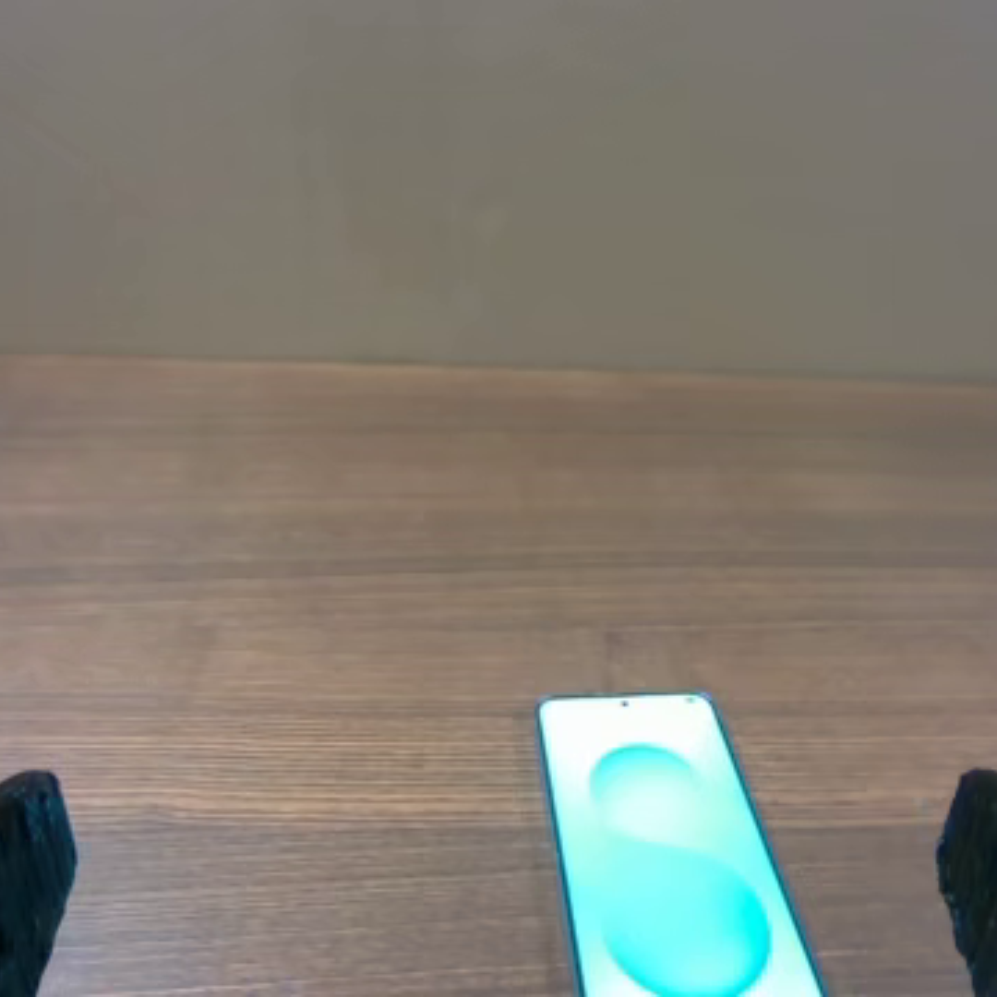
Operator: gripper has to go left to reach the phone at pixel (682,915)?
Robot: No
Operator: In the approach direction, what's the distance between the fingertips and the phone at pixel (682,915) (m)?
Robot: 0.118 meters
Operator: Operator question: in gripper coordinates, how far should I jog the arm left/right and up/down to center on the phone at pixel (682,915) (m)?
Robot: Right 0.051 meters; down 0.160 meters
